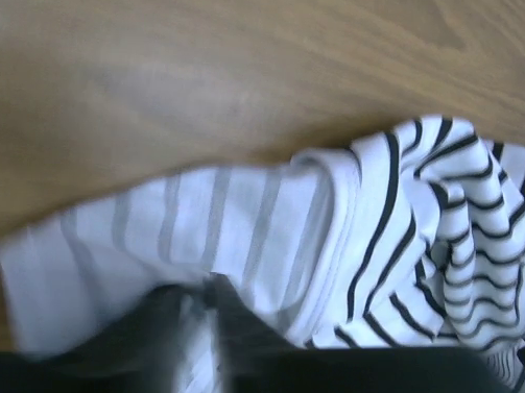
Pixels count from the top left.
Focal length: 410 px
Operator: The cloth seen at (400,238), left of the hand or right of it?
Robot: right
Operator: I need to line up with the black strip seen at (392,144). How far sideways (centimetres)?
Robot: right 8.2cm
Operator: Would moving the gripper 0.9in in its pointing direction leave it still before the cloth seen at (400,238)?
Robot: yes
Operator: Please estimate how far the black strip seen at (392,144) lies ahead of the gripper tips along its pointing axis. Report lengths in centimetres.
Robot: around 5.6cm
